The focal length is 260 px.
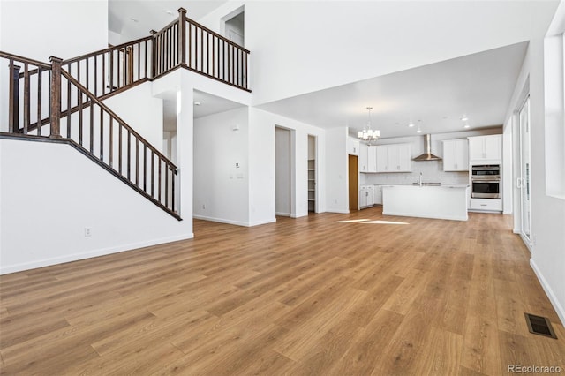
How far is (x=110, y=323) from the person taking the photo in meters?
1.92

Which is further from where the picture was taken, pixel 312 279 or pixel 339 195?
pixel 339 195

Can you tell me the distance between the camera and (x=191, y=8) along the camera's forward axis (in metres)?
6.99

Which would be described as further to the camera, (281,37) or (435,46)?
(281,37)

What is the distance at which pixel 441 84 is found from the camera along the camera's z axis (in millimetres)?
4652

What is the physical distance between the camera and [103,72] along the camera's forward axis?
477 centimetres

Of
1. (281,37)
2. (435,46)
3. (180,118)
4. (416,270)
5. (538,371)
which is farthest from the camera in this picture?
(281,37)

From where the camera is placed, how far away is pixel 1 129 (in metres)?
4.29

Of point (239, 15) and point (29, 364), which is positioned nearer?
point (29, 364)

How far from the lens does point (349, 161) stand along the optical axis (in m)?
9.12

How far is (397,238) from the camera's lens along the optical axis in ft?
15.4

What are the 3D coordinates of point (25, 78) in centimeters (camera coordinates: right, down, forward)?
(-309, -132, 318)

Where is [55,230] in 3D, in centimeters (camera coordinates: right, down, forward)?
(-285, 54, 332)

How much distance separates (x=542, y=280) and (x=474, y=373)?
75.8 inches

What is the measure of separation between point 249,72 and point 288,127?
177 cm

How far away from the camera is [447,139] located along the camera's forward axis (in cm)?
926

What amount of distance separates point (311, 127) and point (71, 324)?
286 inches

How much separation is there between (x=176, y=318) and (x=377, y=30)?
484 cm

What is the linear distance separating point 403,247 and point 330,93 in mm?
3128

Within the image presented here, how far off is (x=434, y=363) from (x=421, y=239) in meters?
3.54

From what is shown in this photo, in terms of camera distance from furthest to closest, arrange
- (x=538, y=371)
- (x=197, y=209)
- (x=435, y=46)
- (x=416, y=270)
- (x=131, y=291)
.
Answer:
(x=197, y=209) → (x=435, y=46) → (x=416, y=270) → (x=131, y=291) → (x=538, y=371)

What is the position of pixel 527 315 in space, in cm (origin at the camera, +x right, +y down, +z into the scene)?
(187, 98, 203)

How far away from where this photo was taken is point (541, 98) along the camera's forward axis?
8.52 feet
